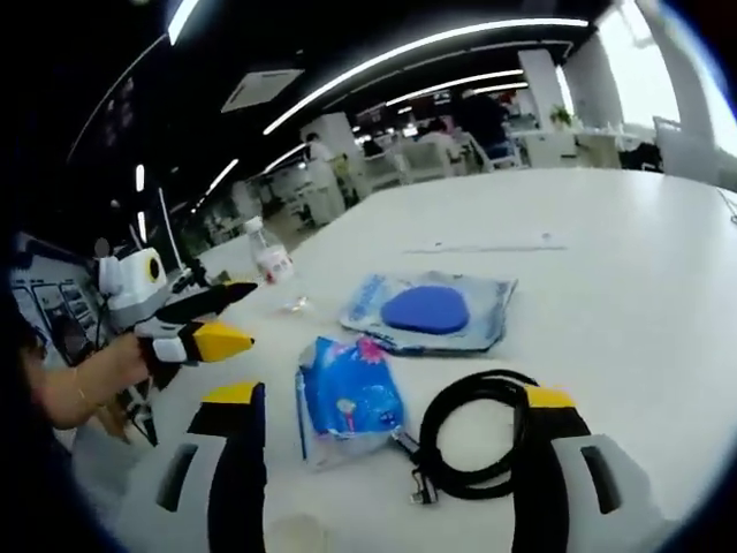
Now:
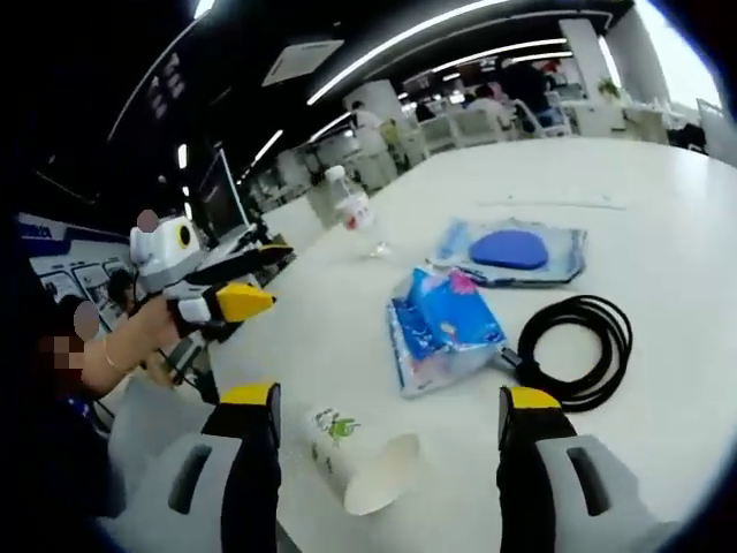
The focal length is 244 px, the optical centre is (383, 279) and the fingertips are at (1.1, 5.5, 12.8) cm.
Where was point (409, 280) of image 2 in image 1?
[313, 348]
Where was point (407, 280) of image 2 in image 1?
[311, 348]
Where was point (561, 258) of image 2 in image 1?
[482, 319]
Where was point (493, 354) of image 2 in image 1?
[389, 437]
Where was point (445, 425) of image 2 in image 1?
[343, 502]
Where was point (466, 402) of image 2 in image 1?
[366, 482]
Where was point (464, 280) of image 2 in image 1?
[371, 348]
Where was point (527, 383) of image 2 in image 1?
[427, 470]
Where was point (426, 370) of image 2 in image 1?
[325, 446]
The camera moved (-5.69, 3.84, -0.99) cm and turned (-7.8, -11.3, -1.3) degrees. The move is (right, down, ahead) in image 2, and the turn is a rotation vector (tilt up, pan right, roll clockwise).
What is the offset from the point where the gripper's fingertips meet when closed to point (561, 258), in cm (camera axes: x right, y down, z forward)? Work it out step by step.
Match in image 1: (482, 319)
Lens distortion: too large to triangulate
Depth by eye ≈ 22.8 cm
Right of the camera ≈ 20.6 cm
Down from the camera ≈ -2.5 cm
From the fingertips = (right, down, depth) - fingertips = (20.6, -2.5, 22.8) - (1.1, 5.5, 12.8) = (19.5, -8.0, 10.0) cm
Between the fingers? no
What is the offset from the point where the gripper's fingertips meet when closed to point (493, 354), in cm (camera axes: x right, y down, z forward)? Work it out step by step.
Match in image 1: (389, 437)
Lens distortion: too large to triangulate
Depth by eye ≈ 18.0 cm
Right of the camera ≈ 9.0 cm
Down from the camera ≈ 6.1 cm
From the fingertips = (right, down, depth) - fingertips = (9.0, 6.1, 18.0) - (1.1, 5.5, 12.8) = (7.9, 0.6, 5.2) cm
Between the fingers? no
